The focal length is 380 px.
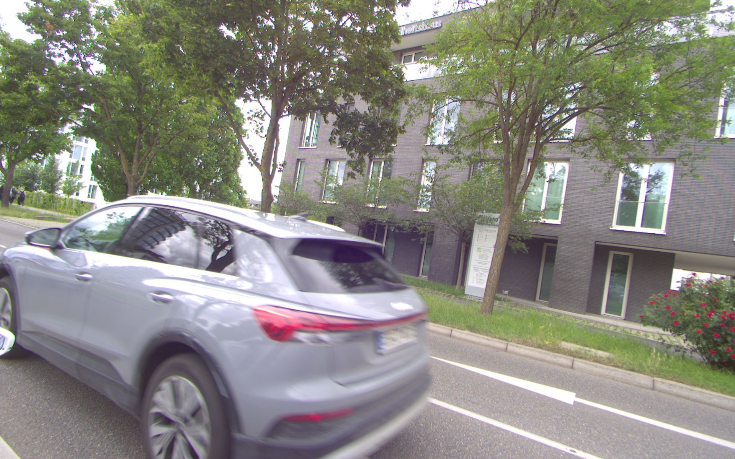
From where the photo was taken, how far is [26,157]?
25.6m

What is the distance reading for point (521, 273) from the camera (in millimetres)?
17987

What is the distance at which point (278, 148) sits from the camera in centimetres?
1331

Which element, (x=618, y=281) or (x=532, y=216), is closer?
(x=532, y=216)

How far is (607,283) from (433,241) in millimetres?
7761

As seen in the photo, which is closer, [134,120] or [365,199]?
[365,199]

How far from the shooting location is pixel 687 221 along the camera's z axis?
44.5 feet

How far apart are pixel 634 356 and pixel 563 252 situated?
401 inches

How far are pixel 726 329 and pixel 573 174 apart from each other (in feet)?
35.9

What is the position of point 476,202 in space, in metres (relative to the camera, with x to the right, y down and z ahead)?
(4.08, -1.39, 14.44)

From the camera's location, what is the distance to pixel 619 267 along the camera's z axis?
16.0 metres

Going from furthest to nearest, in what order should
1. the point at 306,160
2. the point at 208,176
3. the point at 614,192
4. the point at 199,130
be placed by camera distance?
1. the point at 208,176
2. the point at 306,160
3. the point at 199,130
4. the point at 614,192

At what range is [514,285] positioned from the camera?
18.1 m

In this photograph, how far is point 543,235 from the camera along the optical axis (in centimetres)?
1664

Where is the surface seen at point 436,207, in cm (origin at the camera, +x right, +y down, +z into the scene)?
(280, -127, 1569)

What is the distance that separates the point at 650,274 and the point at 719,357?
414 inches

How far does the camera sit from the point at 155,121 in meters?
17.8

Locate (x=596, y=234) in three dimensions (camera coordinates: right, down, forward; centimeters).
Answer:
(910, -22, 1510)

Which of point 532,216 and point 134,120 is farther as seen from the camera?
point 134,120

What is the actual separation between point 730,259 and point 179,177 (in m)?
36.8

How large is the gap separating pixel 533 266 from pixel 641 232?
453 cm

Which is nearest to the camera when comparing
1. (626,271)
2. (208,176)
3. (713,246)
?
(713,246)

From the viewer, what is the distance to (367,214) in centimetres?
1640
